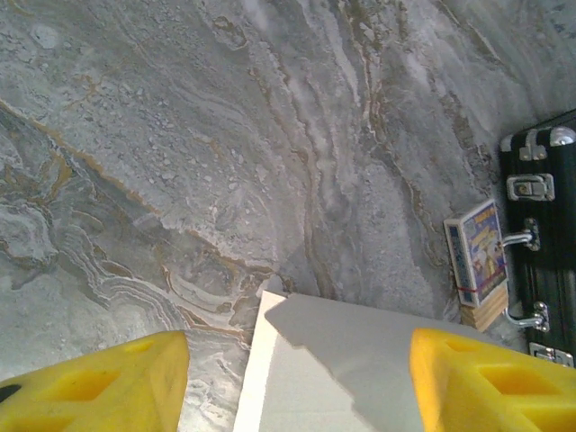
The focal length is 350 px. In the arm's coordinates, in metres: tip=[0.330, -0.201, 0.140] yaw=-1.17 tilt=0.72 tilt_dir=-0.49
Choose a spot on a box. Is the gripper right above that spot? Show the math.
Box: pixel (472, 233)
Where the gripper would land: (172, 276)
Error right in the image ≈ 0.260 m
Error up in the image ≈ 0.015 m
Image right, in the arm's axes = (cos(yaw), sin(yaw)) = (cos(-1.17), sin(-1.17)) = (0.390, -0.921)
Image up, in the arm's axes = (-sin(yaw), cos(yaw)) = (0.921, 0.390)
Move = error right × image right + error up × image up = 0.260 × (0.390, -0.921) + 0.015 × (0.921, 0.390) = (0.115, -0.234) m
New position = tip + move = (0.330, -0.201) + (0.115, -0.234) = (0.445, -0.435) m
Length of the move = √(0.115² + (-0.234)²) = 0.261 m
Lined up (within 0.02 m)? 0.261 ≥ 0.02, so no
